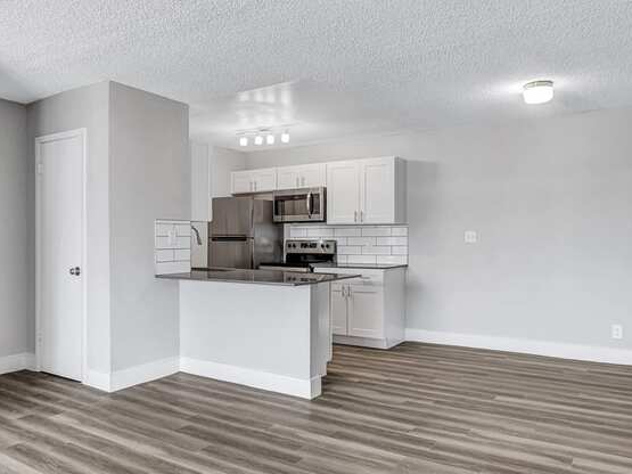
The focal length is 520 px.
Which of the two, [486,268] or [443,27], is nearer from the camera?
[443,27]

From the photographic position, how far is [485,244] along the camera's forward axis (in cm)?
531

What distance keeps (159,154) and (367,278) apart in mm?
2418

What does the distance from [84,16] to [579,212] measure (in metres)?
4.35

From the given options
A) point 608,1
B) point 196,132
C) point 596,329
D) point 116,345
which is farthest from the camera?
point 196,132

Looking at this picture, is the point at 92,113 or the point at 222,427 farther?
the point at 92,113

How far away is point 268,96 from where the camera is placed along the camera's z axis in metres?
4.26

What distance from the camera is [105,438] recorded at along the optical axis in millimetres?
2934

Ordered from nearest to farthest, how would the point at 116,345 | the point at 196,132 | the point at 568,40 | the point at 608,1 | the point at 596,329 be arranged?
the point at 608,1, the point at 568,40, the point at 116,345, the point at 596,329, the point at 196,132

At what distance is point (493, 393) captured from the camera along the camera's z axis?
12.4ft

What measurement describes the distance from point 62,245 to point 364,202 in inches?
119

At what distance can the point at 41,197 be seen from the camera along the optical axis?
14.2 ft

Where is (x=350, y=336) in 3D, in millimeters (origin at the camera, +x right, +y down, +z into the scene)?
(365, 1064, 5508)

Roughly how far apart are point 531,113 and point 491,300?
1870 mm

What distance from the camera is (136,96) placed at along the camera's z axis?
13.0 ft

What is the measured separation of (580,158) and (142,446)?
4384 mm

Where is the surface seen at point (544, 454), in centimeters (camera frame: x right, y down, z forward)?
(121, 114, 272)

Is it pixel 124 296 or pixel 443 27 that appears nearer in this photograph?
pixel 443 27

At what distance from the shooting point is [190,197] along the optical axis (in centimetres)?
440

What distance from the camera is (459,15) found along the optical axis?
273cm

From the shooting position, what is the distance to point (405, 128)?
555 centimetres

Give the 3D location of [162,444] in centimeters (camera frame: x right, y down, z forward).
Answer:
(-85, 114, 284)

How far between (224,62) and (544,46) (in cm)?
202
